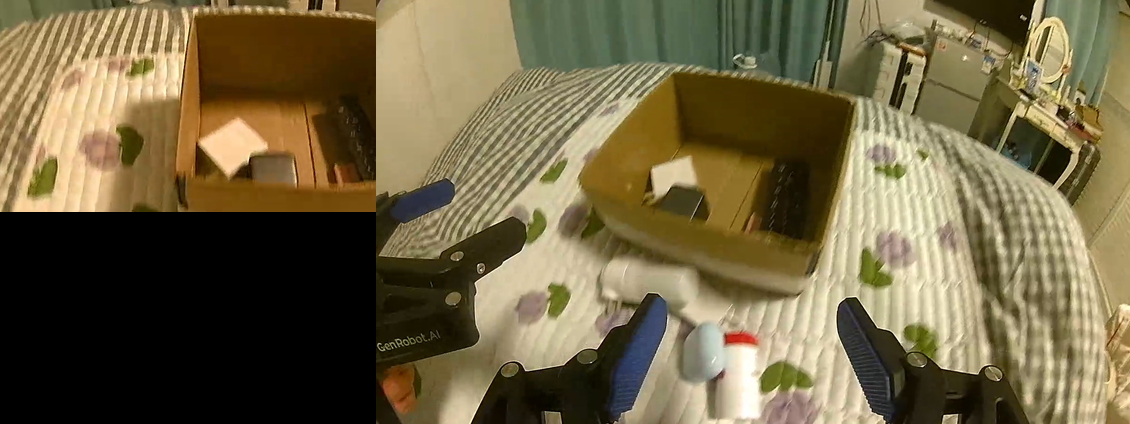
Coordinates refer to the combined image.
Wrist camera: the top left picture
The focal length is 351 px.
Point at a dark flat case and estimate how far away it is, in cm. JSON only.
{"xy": [273, 169], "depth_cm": 29.1}
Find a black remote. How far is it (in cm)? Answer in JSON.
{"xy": [360, 139], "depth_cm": 31.4}
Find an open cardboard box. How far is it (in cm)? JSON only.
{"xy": [303, 205], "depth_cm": 22.0}
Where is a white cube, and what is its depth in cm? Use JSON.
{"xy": [232, 146], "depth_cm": 32.4}
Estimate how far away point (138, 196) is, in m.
0.316
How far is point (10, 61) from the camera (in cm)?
44.5
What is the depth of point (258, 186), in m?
0.209
